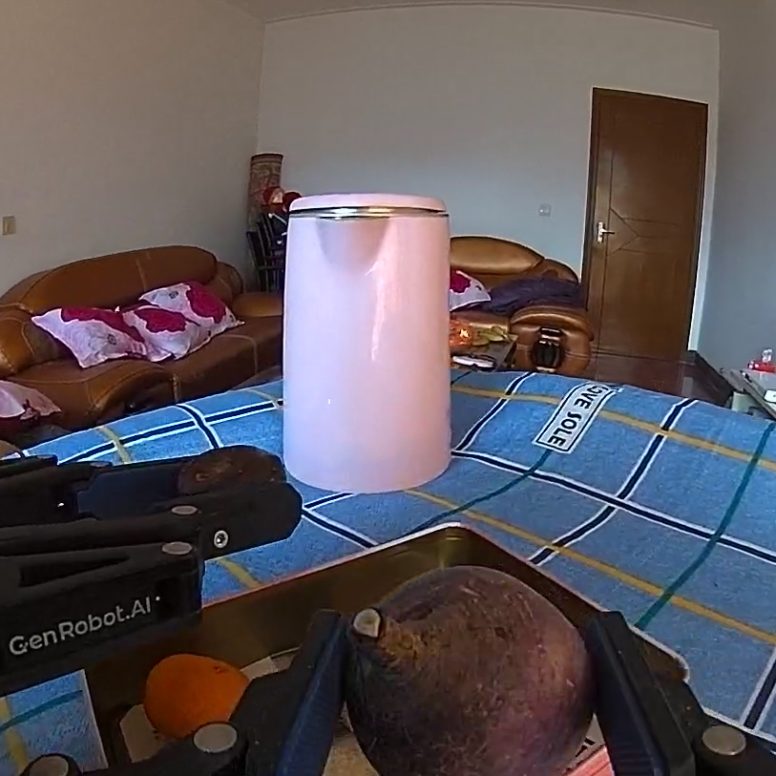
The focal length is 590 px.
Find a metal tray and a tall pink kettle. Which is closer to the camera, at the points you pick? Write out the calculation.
Metal tray: at (247, 627), depth ≈ 24.3 cm
Tall pink kettle: at (369, 262), depth ≈ 36.9 cm
Comparison: 24.3 < 36.9
Answer: metal tray
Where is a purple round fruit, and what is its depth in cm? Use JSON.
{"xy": [470, 683], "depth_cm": 9.2}
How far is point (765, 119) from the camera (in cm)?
264.7
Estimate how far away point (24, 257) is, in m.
2.155
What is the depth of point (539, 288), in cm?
350.2
